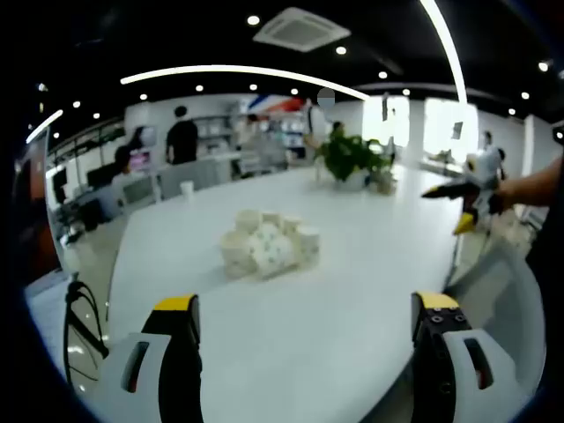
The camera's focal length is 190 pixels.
**Compute the depth of the surface at x=405, y=265 in camera coordinates. (Unit: metres) Return JSON.**
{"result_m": 0.393}

**As seen in the photo, which lies farther from the camera: the white table @ x=352, y=300 or the potted plant @ x=352, y=159? Return JSON.**
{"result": "potted plant"}

**Please identify which of the surface at x=181, y=175 and the surface at x=238, y=263 is nearest the camera. Return JSON.**
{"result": "surface at x=238, y=263"}

**I'd like the distance from the camera to the surface at x=302, y=346. (Unit: metres) Return JSON.**
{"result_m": 0.234}

**The surface at x=284, y=285 is how far from the camera (metres)? Return JSON.**
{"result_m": 0.360}

**Can you tell how far the surface at x=270, y=281 is from the camera (metres)? Return JSON.**
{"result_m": 0.370}

**distance camera the surface at x=235, y=343
(Unit: metres) Return JSON.**
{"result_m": 0.232}

